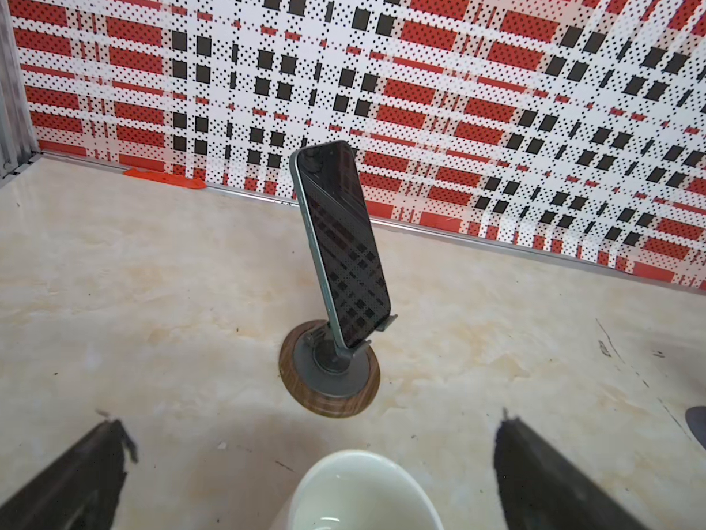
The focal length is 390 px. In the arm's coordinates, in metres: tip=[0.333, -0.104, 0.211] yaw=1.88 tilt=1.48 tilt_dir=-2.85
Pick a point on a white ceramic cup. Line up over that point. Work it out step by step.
White ceramic cup: at (357, 520)
Spot straight below the gripper: below the image
Offset right in the image ≈ 0.064 m
Offset up in the image ≈ 0.053 m
Image right, in the arm's axes = (cos(yaw), sin(yaw)) = (cos(1.88), sin(1.88)) = (-0.304, 0.953)
Image up, in the arm's axes = (-sin(yaw), cos(yaw)) = (-0.953, -0.304)
Move = offset right × image right + offset up × image up = 0.064 × (-0.304, 0.953) + 0.053 × (-0.953, -0.304) = (-0.070, 0.045) m
Goal = tip + move = (0.333, -0.104) + (-0.070, 0.045) = (0.263, -0.059) m
Length of the move = √((-0.070)² + 0.045²) = 0.083 m
Lined up to begin with (within 0.02 m)? 0.083 ≥ 0.02, so no
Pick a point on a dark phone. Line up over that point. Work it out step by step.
Dark phone: at (322, 164)
Spot straight below the gripper: below the image
Offset right in the image ≈ 0.017 m
Offset up in the image ≈ 0.217 m
Image right, in the arm's axes = (cos(yaw), sin(yaw)) = (cos(1.88), sin(1.88)) = (-0.304, 0.953)
Image up, in the arm's axes = (-sin(yaw), cos(yaw)) = (-0.953, -0.304)
Move = offset right × image right + offset up × image up = 0.017 × (-0.304, 0.953) + 0.217 × (-0.953, -0.304) = (-0.212, -0.050) m
Goal = tip + move = (0.333, -0.104) + (-0.212, -0.050) = (0.121, -0.154) m
Length of the move = √((-0.212)² + (-0.050)²) = 0.218 m
Lined up to begin with (within 0.02 m)? 0.218 ≥ 0.02, so no
